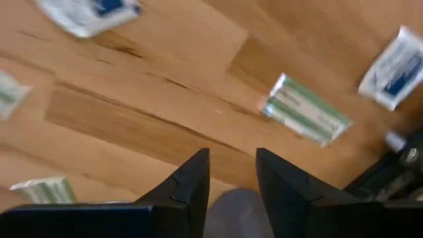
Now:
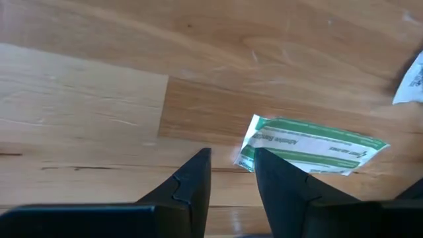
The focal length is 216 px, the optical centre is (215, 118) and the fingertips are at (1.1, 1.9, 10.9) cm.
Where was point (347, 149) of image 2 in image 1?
[328, 120]
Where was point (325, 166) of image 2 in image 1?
[312, 132]
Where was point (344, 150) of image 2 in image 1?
[325, 120]
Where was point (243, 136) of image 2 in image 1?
[271, 88]
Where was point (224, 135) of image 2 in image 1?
[261, 84]
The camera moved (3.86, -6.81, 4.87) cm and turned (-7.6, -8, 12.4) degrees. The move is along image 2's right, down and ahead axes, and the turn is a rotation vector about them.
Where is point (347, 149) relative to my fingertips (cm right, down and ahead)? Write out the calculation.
In image 1: (328, 120)
Lens distortion: small
With the camera's turn undone = (328, 120) rotated by (7.6, 8, -12.4) degrees = (366, 60)
Disparity in y = 60 − 149 = -89 px
Pixels from centre = 60 − 118 = -58 px
Depth = (focal length × move down − pixels from centre × move ahead) ÷ disparity = (216 × (-6.81) − (-58) × 4.87) ÷ (-89) = (-1470.96 − (-282.46)) ÷ (-89) = -1188.5 ÷ (-89) = 13.4 cm
Right of the camera = (x − centre x) × depth ÷ focal length = (347 − 215) × 13.4 ÷ 216 = 8.2 cm
Down from the camera = (y − centre y) × depth ÷ focal length = (149 − 118) × 13.4 ÷ 216 = 1.9 cm
Offset = (right, down, depth) − fingertips = (8.2, 1.9, 13.4) − (1.1, 1.9, 10.9) = (7.1, 0.0, 2.5) cm
Is that point where the fingertips would close? no
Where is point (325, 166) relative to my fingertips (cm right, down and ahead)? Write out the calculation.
In image 1: (312, 132)
Lens distortion: small
With the camera's turn undone = (312, 132) rotated by (7.6, 8, -12.4) degrees = (349, 77)
Disparity in y = 77 − 166 = -89 px
Pixels from centre = 77 − 118 = -41 px
Depth = (focal length × move down − pixels from centre × move ahead) ÷ disparity = (216 × (-6.81) − (-41) × 4.87) ÷ (-89) = (-1470.96 − (-199.67)) ÷ (-89) = -1271.29 ÷ (-89) = 14.3 cm
Right of the camera = (x − centre x) × depth ÷ focal length = (325 − 215) × 14.3 ÷ 216 = 7.3 cm
Down from the camera = (y − centre y) × depth ÷ focal length = (166 − 118) × 14.3 ÷ 216 = 3.2 cm
Offset = (right, down, depth) − fingertips = (7.3, 3.2, 14.3) − (1.1, 1.9, 10.9) = (6.2, 1.3, 3.4) cm
Is that point where the fingertips would close? no
